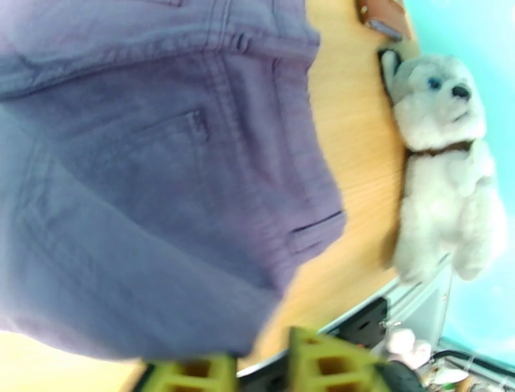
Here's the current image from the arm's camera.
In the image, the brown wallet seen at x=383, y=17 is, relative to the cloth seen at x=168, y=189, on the right.
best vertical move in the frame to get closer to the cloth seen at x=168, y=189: up
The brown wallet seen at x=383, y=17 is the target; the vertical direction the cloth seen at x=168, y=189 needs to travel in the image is up.
